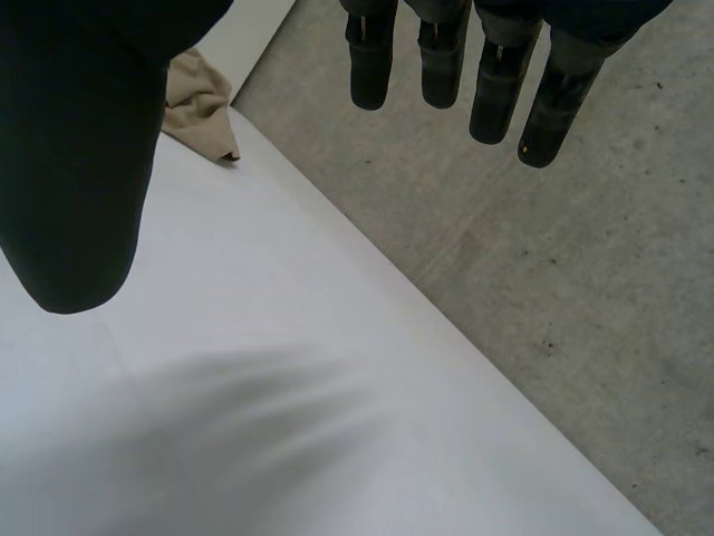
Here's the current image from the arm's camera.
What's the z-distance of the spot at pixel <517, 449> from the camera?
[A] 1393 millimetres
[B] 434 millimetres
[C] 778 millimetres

B

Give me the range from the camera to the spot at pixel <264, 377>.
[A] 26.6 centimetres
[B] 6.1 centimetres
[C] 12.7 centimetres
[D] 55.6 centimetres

A

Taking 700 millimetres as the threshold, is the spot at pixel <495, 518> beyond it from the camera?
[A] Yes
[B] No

B

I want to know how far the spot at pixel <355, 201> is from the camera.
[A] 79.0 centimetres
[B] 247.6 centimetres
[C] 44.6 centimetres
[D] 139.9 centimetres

A

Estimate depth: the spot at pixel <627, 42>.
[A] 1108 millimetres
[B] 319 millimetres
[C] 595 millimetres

C

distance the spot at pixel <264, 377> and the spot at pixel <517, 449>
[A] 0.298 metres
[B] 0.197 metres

A

